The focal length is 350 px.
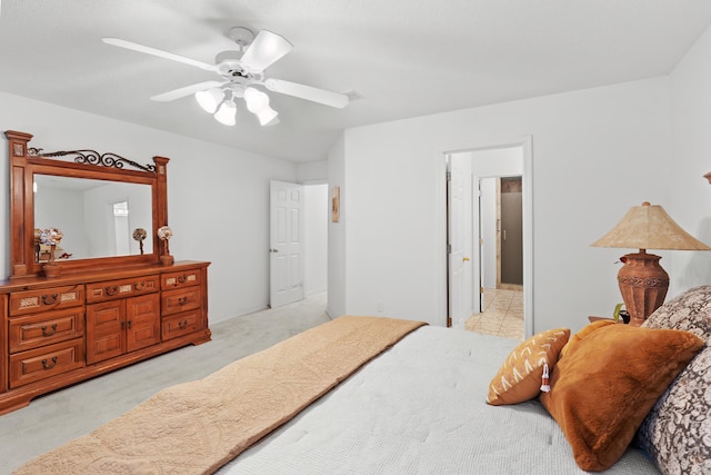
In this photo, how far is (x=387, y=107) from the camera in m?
3.27

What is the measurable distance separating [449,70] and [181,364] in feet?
10.9

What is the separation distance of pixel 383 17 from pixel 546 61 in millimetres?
1271

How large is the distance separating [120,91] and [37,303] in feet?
5.70

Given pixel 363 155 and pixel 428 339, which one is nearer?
pixel 428 339

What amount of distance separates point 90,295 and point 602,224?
424 cm

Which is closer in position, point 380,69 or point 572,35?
point 572,35

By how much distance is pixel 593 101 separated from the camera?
113 inches

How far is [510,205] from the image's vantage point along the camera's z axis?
23.2 ft

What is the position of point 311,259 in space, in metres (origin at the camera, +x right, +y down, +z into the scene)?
(-0.83, 0.42, 6.67)

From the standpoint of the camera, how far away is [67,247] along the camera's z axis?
3.17m

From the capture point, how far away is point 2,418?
2342mm

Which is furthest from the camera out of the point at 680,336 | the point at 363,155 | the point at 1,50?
the point at 363,155

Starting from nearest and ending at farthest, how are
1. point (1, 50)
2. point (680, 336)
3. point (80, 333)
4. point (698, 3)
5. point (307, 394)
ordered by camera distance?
1. point (680, 336)
2. point (307, 394)
3. point (698, 3)
4. point (1, 50)
5. point (80, 333)

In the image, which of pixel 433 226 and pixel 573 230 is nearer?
pixel 573 230

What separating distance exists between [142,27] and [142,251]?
2.47m

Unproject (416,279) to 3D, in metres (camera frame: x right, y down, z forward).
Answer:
(0.62, 0.43, 3.62)

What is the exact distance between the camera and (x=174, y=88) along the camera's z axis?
2.73 metres

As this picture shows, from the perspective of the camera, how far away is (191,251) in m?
4.30

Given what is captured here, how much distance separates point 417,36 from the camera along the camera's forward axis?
2037 millimetres

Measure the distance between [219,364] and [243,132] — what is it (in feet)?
8.35

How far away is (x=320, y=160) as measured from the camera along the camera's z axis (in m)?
5.80

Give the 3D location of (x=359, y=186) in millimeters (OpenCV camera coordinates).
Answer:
(43, -567, 3912)
